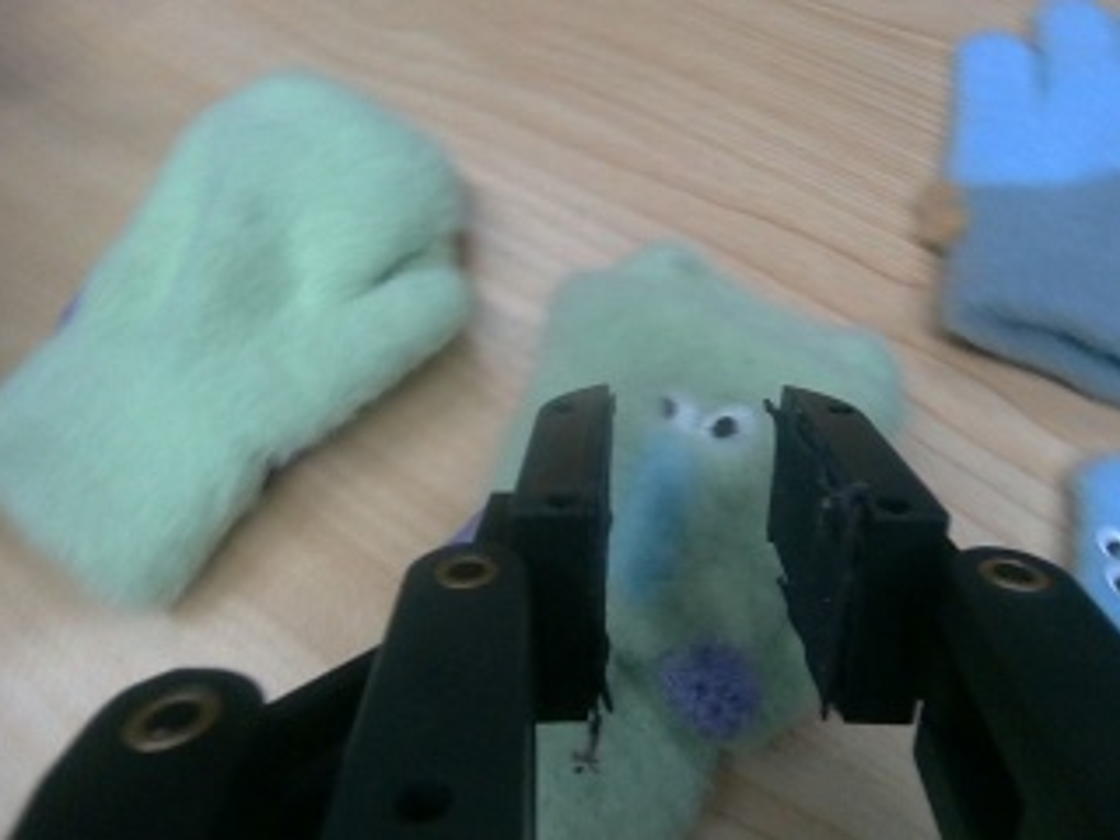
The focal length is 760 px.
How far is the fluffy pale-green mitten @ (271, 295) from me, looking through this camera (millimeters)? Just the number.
153
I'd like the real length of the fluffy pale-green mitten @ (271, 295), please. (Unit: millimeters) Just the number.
107
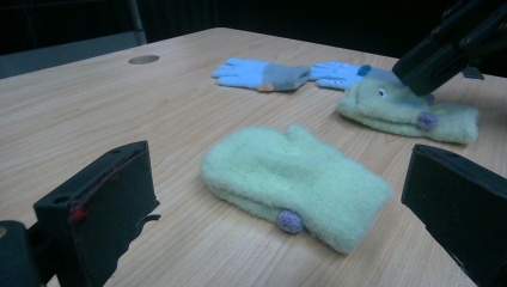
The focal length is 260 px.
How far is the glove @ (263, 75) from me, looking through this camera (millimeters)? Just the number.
325
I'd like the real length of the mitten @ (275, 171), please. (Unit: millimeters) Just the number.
106
